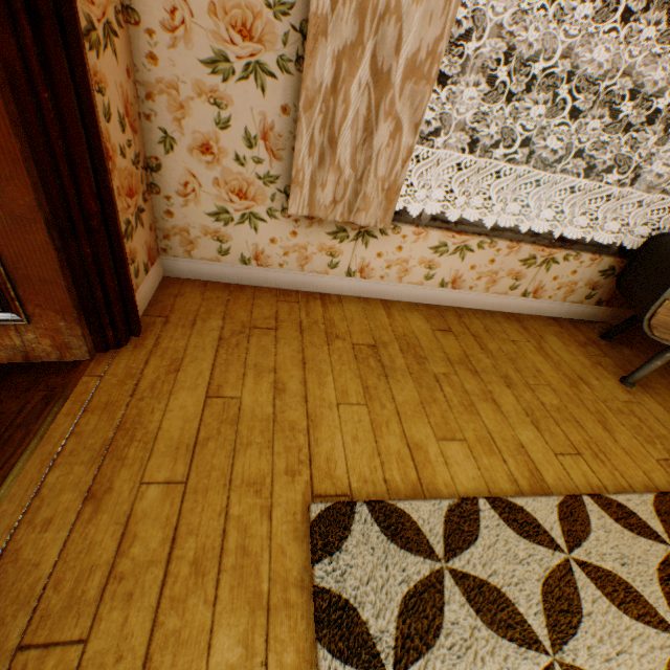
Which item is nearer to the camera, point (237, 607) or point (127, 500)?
point (237, 607)

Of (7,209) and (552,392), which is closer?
(7,209)

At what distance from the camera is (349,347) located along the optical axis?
88.7 inches

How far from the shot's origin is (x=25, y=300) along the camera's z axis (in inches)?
58.3

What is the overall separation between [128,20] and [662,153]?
3.55 meters

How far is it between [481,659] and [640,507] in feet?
3.91

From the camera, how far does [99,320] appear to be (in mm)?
1698

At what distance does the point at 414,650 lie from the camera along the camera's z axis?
42.4 inches

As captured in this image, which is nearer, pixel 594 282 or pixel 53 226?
pixel 53 226

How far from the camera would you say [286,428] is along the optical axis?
1.66m

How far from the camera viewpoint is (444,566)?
1272 mm

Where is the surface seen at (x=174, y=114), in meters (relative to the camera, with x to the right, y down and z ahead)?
(-0.91, -1.24, 1.89)

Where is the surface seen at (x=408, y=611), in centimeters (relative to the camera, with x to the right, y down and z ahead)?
(25, 96, 116)

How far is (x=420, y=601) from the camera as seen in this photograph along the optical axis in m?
1.18

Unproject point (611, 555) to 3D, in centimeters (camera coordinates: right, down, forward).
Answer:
(119, 94, 144)

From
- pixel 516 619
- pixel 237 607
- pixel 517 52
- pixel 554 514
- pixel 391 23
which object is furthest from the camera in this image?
pixel 517 52

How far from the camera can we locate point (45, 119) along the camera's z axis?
46.4 inches

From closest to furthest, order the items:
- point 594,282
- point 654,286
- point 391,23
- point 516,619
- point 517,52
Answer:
point 516,619
point 391,23
point 517,52
point 654,286
point 594,282

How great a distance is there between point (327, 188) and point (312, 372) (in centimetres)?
116

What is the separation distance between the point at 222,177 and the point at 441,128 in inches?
57.6

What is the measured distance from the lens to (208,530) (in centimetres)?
125

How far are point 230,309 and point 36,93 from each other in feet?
4.53

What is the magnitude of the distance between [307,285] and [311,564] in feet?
6.26
